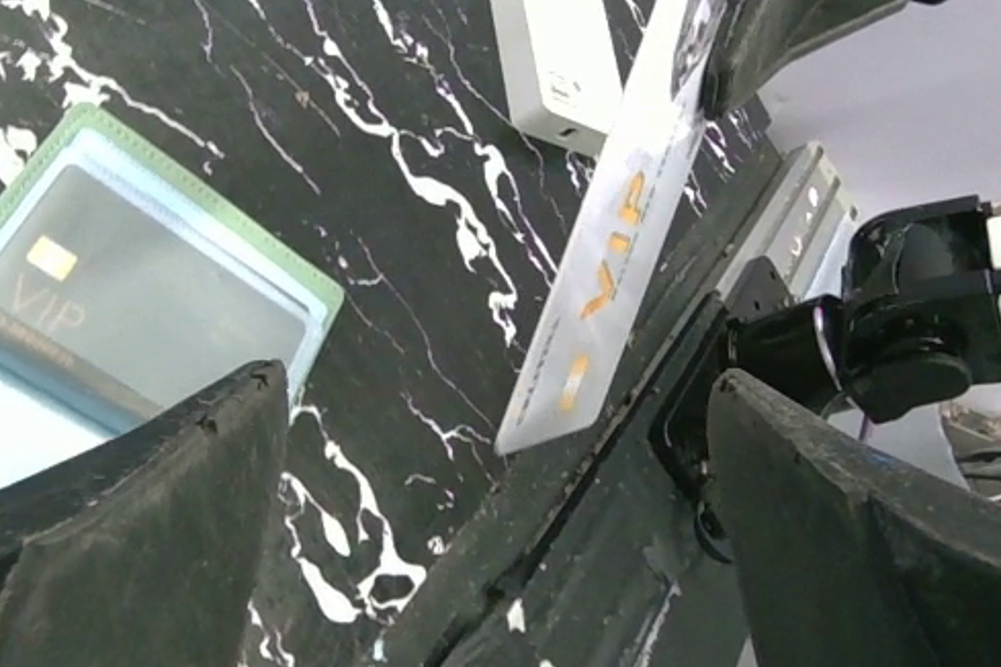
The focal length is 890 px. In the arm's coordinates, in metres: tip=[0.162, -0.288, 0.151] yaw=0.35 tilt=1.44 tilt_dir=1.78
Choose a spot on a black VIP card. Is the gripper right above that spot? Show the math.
Black VIP card: pixel (99, 299)
Going straight down, the gripper lands at: (122, 529)
Error right in the image ≈ -0.025 m
Error up in the image ≈ 0.055 m
Image right, in the arm's axes = (cos(yaw), sin(yaw)) = (cos(0.35), sin(0.35)) = (0.939, 0.343)
Image up, in the arm's axes = (-sin(yaw), cos(yaw)) = (-0.343, 0.939)
Move = error right * image right + error up * image up = -0.025 * (0.939, 0.343) + 0.055 * (-0.343, 0.939) = (-0.042, 0.043) m
Target = tip + move = (0.162, -0.288) + (-0.042, 0.043) = (0.120, -0.245) m
Length of the move = sqrt((-0.042)^2 + 0.043^2) = 0.060 m
Lined up (within 0.02 m)? 0.060 >= 0.02, so no
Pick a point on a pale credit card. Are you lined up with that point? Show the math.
Pale credit card: pixel (629, 203)
Going straight down, the gripper lands at: (122, 529)
Error right in the image ≈ 0.012 m
Error up in the image ≈ 0.032 m
Image right, in the arm's axes = (cos(yaw), sin(yaw)) = (cos(0.35), sin(0.35)) = (0.939, 0.343)
Image up, in the arm's axes = (-sin(yaw), cos(yaw)) = (-0.343, 0.939)
Move = error right * image right + error up * image up = 0.012 * (0.939, 0.343) + 0.032 * (-0.343, 0.939) = (0.000, 0.034) m
Target = tip + move = (0.162, -0.288) + (0.000, 0.034) = (0.162, -0.254) m
Length of the move = sqrt(0.000^2 + 0.034^2) = 0.034 m
Lined up (within 0.02 m)? 0.034 >= 0.02, so no
